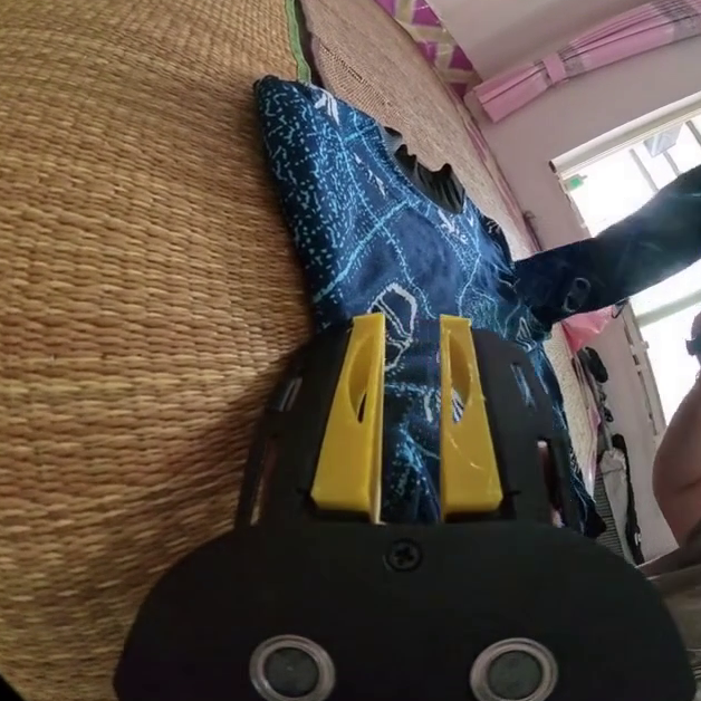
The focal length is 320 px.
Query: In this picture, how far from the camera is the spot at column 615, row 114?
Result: I'd say 38.5 in.
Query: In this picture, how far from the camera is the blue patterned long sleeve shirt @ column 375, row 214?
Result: I'd say 9.0 in.
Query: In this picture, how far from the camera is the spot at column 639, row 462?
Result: I'd say 46.0 in.
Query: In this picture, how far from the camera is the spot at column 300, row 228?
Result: I'd say 6.5 in.
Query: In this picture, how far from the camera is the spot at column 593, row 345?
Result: I'd say 49.8 in.
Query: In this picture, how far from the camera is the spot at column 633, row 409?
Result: I'd say 46.4 in.
